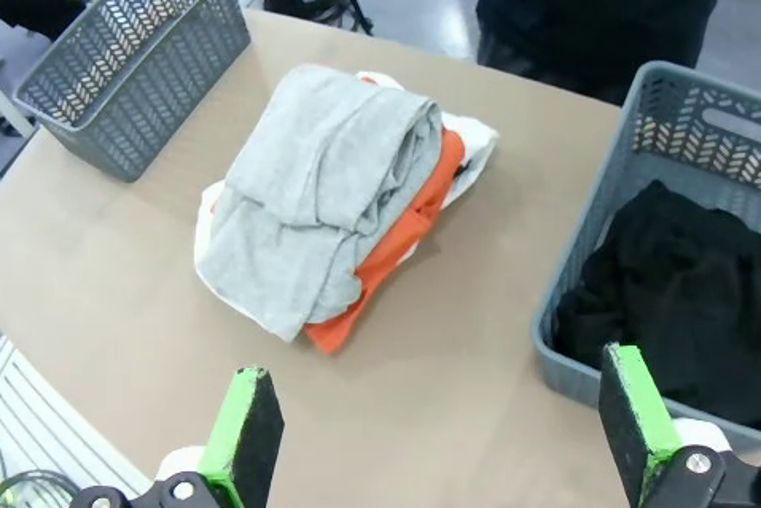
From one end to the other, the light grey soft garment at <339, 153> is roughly 24.0 cm.
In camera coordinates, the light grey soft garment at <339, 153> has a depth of 49.1 cm.
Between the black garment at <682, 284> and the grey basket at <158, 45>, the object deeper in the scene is the grey basket.
